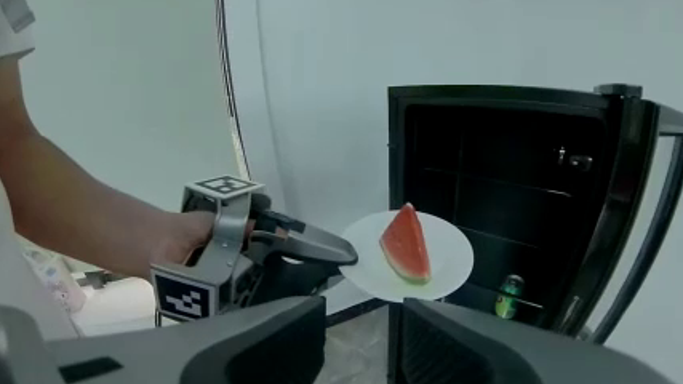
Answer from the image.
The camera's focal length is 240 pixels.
**Question:** Longest visible extent of the wedge at (407, 247), in mm?
**Answer:** 71 mm

**Question:** What's the distance between the wedge at (407, 247) and the plate at (443, 260), in mm?
**Answer:** 45 mm

